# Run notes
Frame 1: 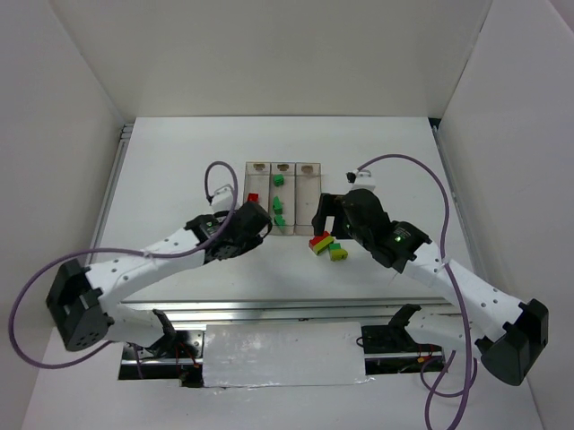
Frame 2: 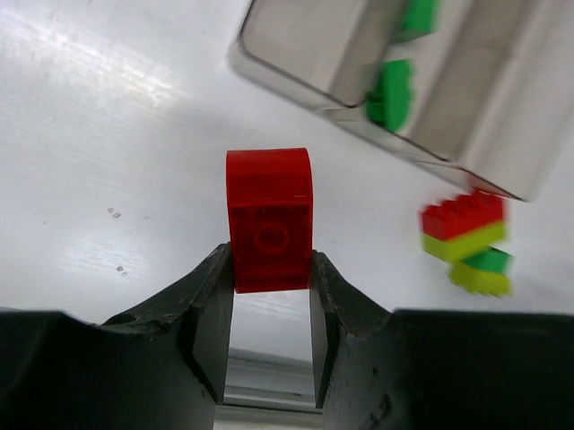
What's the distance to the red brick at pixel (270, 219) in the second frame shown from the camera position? 12 centimetres
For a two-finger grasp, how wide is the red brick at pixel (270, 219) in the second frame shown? 3 centimetres
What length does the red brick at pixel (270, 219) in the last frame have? 5 centimetres
